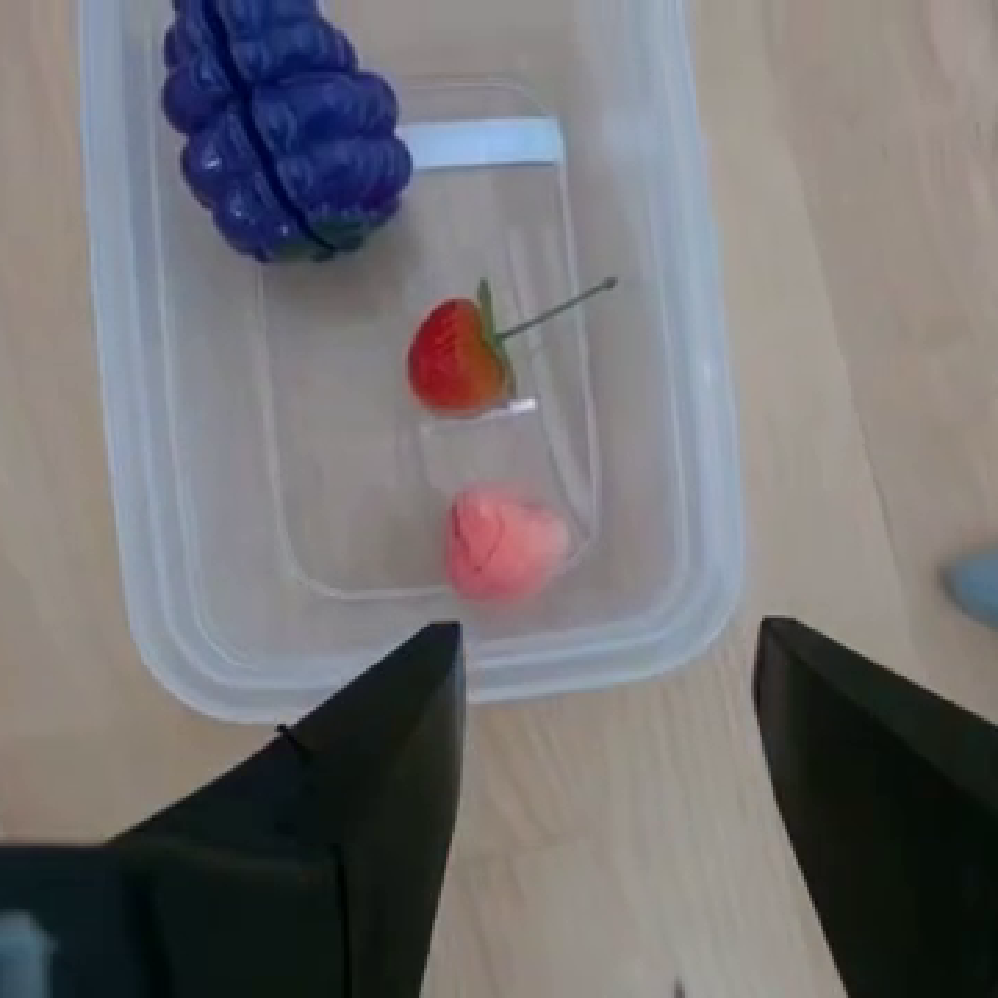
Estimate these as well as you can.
**Which way do you tap the tupperware, right or left in this view, to close the gap between it and the small strawberry at pixel (x=458, y=364)?**
right

**To push the tupperware off the nearer of the photo's left and right edges, which side of it do I poke, left or right?**
right

